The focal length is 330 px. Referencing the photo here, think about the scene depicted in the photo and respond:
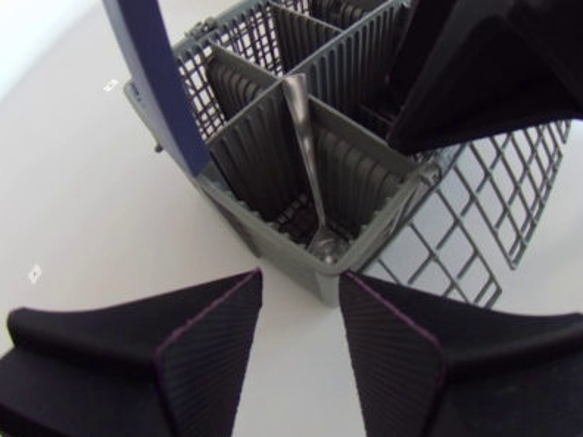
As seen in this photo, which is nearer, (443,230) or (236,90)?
(236,90)

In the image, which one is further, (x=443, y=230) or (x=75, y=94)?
(x=75, y=94)

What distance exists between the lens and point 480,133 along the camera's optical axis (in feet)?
0.29

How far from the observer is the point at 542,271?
199 millimetres

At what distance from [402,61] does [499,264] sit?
161 mm

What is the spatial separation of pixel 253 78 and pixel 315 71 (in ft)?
0.11

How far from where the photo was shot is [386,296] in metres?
0.08

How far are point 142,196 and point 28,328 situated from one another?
0.25 metres

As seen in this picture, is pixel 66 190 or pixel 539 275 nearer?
pixel 539 275

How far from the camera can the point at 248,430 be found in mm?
188

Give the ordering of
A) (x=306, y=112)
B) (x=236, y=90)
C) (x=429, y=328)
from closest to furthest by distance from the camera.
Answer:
(x=429, y=328) → (x=306, y=112) → (x=236, y=90)

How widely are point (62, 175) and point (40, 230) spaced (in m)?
0.06

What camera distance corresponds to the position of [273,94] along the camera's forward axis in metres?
0.16

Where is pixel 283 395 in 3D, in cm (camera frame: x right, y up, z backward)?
(-0.6, -11.5, -19.6)

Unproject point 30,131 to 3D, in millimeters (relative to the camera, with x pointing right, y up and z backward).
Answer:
(-352, 107, -335)

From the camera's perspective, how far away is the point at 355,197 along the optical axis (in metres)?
0.17

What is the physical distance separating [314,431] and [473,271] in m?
0.15

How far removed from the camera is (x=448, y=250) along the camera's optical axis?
218mm

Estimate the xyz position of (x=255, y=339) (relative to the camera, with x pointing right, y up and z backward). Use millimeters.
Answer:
(-24, -81, -212)

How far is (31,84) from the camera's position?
1.265ft

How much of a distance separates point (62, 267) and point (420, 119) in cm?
30.3

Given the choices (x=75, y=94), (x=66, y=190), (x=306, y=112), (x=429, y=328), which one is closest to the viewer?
(x=429, y=328)

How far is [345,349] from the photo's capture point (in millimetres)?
203
